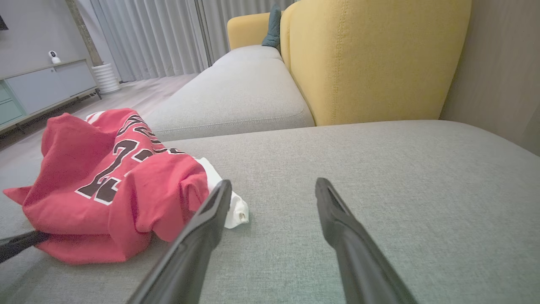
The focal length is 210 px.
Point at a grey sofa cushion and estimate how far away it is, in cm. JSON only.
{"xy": [242, 98], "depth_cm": 66.5}
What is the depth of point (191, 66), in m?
3.406
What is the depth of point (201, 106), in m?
0.653
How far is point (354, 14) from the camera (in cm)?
41.0
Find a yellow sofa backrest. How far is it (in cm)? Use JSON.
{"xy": [372, 50], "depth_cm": 43.6}
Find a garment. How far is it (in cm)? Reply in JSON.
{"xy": [119, 189], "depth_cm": 17.8}
